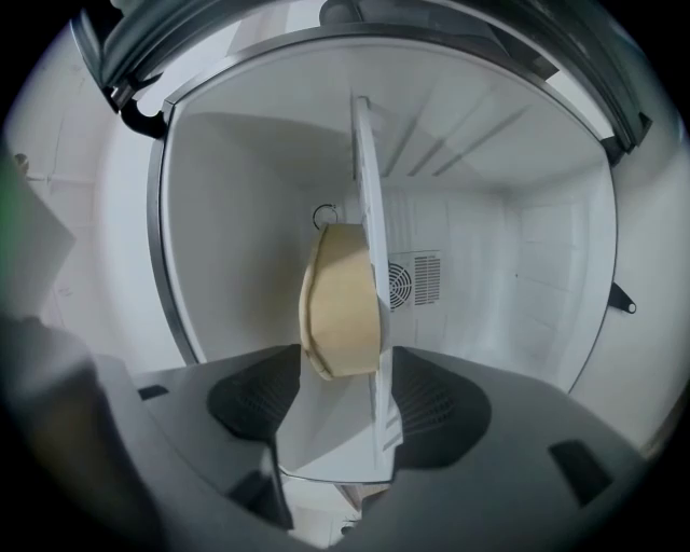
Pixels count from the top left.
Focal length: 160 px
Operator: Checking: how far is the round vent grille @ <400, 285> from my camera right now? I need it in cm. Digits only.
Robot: 26.6
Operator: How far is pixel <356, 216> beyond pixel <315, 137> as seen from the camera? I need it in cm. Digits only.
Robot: 14.2
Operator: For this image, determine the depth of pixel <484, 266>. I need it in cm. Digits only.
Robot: 25.1
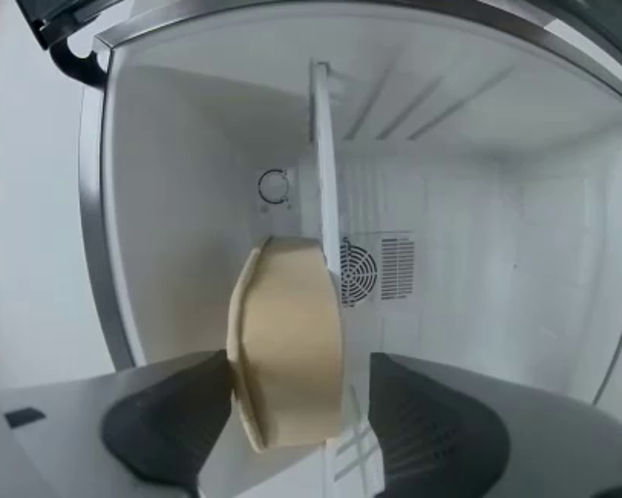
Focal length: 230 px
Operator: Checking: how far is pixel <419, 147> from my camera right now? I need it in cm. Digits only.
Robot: 27.8
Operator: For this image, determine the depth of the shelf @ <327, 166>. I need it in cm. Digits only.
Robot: 13.2
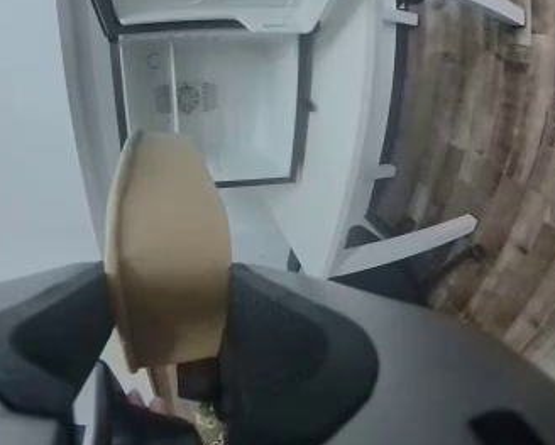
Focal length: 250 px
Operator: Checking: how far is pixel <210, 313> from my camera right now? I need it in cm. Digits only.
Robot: 10.3
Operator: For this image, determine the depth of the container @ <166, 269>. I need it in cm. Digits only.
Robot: 8.8
